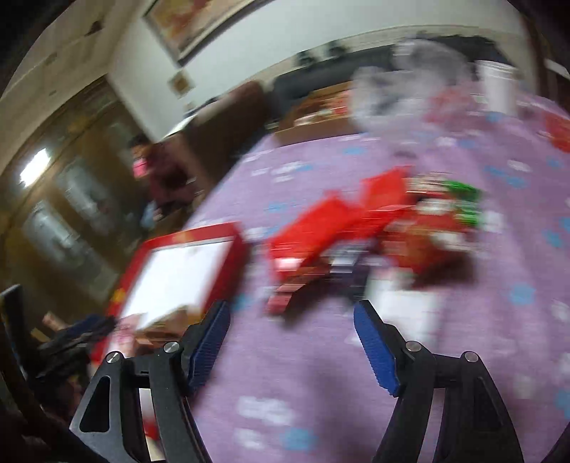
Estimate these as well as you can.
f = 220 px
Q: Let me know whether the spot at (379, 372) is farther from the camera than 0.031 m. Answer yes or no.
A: Yes.
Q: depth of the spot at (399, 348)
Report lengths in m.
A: The camera sees the spot at (399, 348) at a depth of 0.07 m.
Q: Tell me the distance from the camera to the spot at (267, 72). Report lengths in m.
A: Seen from the camera, the spot at (267, 72) lies at a depth of 1.44 m.
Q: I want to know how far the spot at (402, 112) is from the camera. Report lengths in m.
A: Looking through the camera, the spot at (402, 112) is about 0.25 m away.
